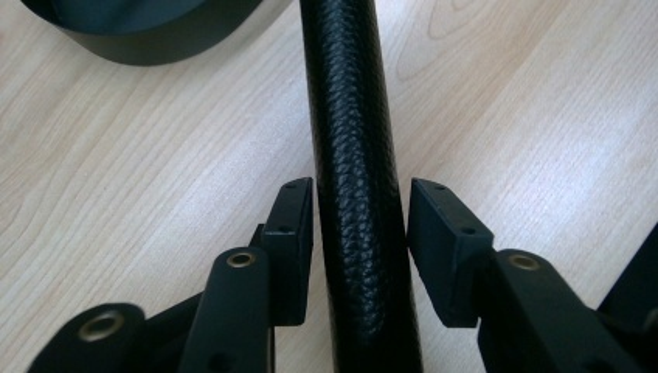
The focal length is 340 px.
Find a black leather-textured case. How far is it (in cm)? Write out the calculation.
Location: (367, 258)
Endpoints: (319, 190), (396, 182)
Size in the image = √((396 - 319)² + (190 - 182)²) = 77 px
Physical size ≈ 2.1 cm
Distance = focal length · physical size / size in the image = 340 · 2.1 / 77 = 9.3 cm
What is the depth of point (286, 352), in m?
0.165
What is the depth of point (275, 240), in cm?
7.7
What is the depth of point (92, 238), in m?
0.184
